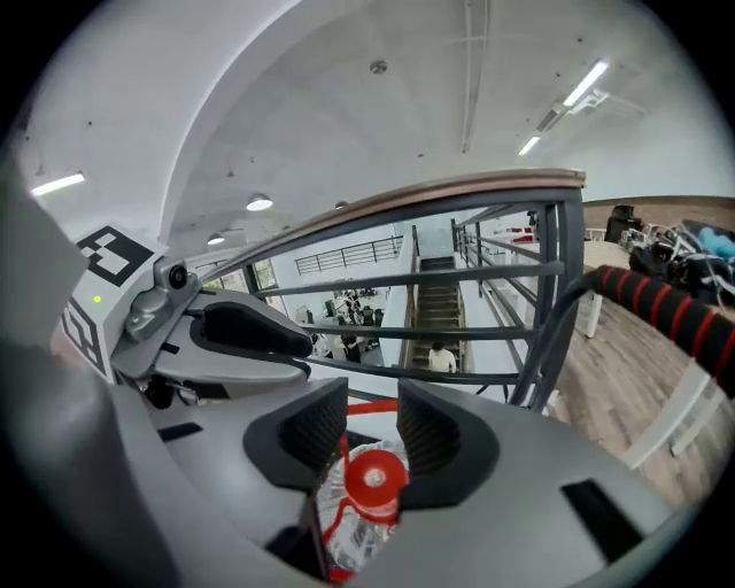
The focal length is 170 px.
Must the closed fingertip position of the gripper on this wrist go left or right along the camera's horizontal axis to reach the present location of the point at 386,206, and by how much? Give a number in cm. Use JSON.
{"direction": "right", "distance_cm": 4.7}

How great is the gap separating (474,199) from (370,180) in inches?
257.91

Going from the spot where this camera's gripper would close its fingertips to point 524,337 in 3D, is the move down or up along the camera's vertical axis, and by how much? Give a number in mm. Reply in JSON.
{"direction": "down", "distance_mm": 72}

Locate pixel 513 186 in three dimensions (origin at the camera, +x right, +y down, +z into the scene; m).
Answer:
(0.326, -0.244, 0.289)

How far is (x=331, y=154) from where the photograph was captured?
3803mm

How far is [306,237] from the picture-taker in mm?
574

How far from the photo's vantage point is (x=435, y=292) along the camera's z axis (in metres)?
5.243

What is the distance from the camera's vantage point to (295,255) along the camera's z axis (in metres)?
8.550

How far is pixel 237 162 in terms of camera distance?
2.606 metres

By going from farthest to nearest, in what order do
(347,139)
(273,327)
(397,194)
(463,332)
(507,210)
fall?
(347,139)
(507,210)
(463,332)
(397,194)
(273,327)

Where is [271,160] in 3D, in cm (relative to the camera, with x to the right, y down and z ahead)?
(-233.1, -311.9, 311.7)

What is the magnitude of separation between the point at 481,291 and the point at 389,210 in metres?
1.823

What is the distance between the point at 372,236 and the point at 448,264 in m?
3.360

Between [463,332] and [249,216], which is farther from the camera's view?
[249,216]

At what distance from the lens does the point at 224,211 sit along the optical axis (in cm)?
393.1

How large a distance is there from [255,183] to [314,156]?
1.701 metres

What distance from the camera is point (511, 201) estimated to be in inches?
12.38

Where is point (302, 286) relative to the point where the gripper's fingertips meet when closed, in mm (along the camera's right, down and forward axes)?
(-281, -81, 589)

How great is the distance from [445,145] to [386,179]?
2.255m

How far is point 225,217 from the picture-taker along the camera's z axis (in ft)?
13.834

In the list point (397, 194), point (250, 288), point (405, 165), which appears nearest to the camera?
point (397, 194)

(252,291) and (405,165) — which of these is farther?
(405,165)

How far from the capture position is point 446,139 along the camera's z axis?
3.894m

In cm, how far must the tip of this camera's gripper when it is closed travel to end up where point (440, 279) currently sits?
40.6

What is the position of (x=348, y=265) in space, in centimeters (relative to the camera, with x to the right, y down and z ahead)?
(-106.1, -128.6, 799.4)

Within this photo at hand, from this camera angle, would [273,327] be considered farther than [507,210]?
No

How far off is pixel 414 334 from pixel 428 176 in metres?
6.160
